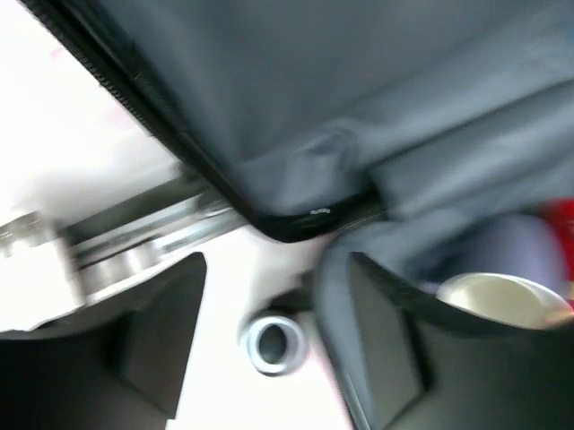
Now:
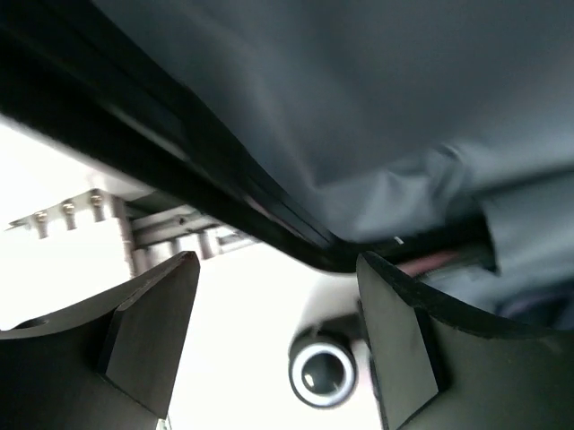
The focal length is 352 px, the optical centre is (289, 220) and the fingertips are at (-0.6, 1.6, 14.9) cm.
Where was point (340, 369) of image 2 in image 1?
[290, 339]
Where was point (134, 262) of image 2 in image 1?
[79, 281]
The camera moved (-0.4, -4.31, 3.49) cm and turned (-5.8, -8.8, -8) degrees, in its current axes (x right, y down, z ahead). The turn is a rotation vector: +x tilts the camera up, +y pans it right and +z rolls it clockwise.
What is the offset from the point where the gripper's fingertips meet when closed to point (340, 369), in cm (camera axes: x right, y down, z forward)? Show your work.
Match in image 1: (290, 339)
Lens distortion: small
Corrected for the turn = (290, 339) rotated by (5.8, 8.8, 8) degrees = (330, 304)
Shift in y = 304 - 369 = -65 px
Pixels from centre = 304 - 220 = 84 px
Depth = (focal length · move down - pixels from centre · move ahead) / shift = (352 · (-4.31) - 84 · 3.49) / (-65) = (-1517.12 - 293.16) / (-65) = -1810.28 / (-65) = 27.9 cm
Right of the camera = (x - centre x) · depth / focal length = (340 - 289) · 27.9 / 352 = 4.0 cm
Down from the camera = (y - centre y) · depth / focal length = (369 - 220) · 27.9 / 352 = 11.8 cm
Offset = (right, down, depth) - fingertips = (4.0, 11.8, 27.9) - (-0.6, 1.6, 14.9) = (4.6, 10.2, 13.0) cm
Would the fingertips close on that exact spot? no
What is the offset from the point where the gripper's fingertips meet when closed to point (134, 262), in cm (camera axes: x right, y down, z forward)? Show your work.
Match in image 1: (79, 281)
Lens distortion: small
Corrected for the turn = (79, 281) rotated by (5.8, 8.8, 8) degrees = (144, 218)
Shift in y = 218 - 262 = -44 px
Pixels from centre = 218 - 220 = -2 px
Depth = (focal length · move down - pixels from centre · move ahead) / shift = (352 · (-4.31) - (-2) · 3.49) / (-44) = (-1517.12 - (-6.98)) / (-44) = -1510.14 / (-44) = 34.3 cm
Right of the camera ≈ -15.3 cm
Down from the camera ≈ 4.2 cm
Offset = (right, down, depth) - fingertips = (-15.3, 4.2, 34.3) - (-0.6, 1.6, 14.9) = (-14.7, 2.6, 19.4) cm
Would the fingertips close on that exact spot? no
